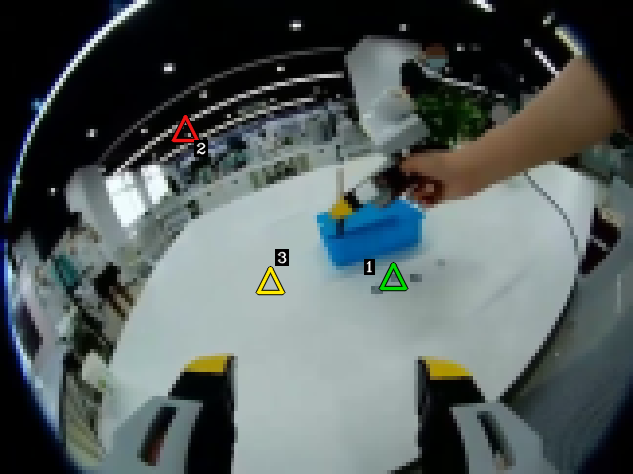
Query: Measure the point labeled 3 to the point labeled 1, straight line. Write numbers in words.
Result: Eight inches
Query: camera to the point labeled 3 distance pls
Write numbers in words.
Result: Fourteen inches
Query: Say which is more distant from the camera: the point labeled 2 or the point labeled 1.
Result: The point labeled 2
